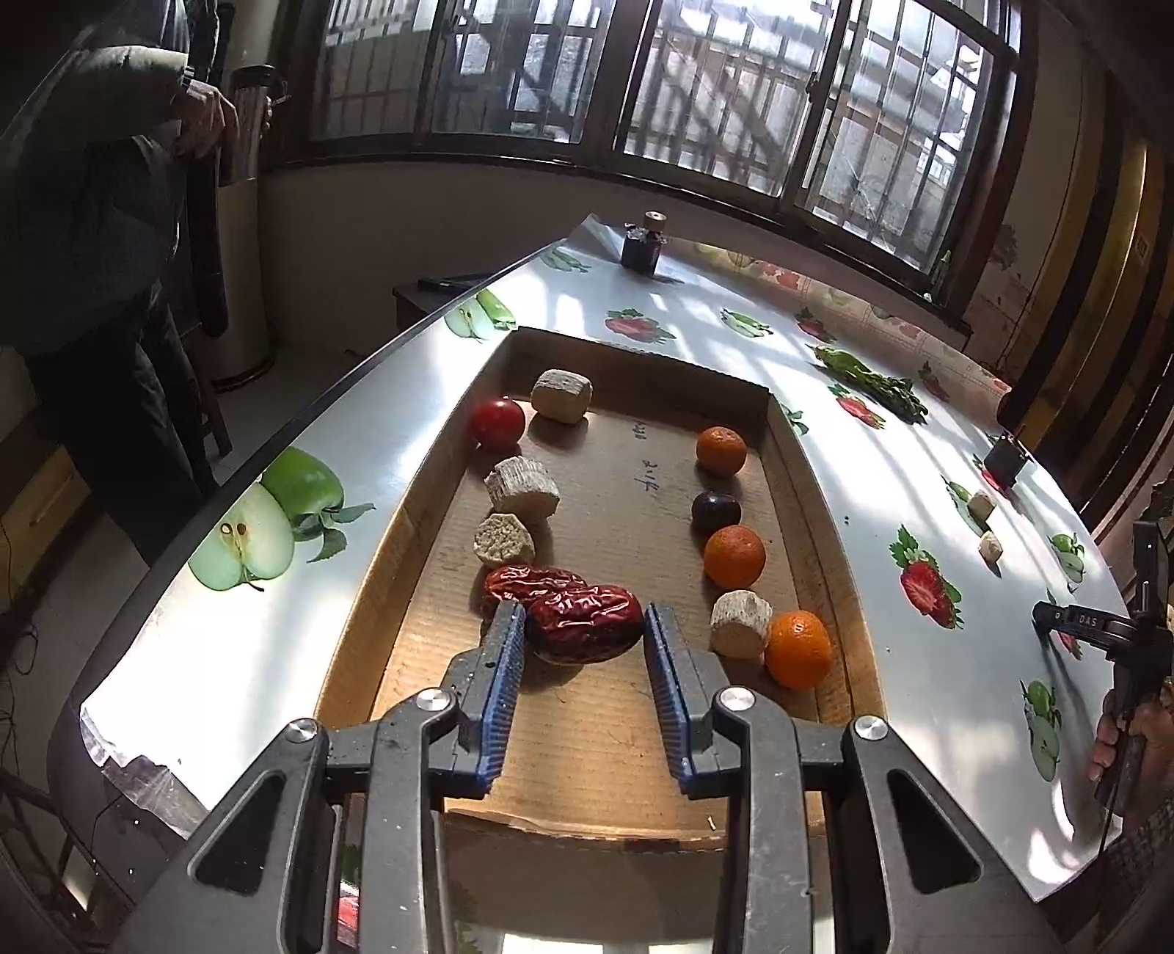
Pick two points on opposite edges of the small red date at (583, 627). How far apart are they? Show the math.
Physical size: about 2.1 cm
Opposite edges: (579, 587), (588, 662)
Size in pixels = sqrt((588 - 579)^2 + (662 - 587)^2) = 76 px
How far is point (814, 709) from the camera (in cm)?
17.4
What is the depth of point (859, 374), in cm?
48.5
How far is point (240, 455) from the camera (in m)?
1.152
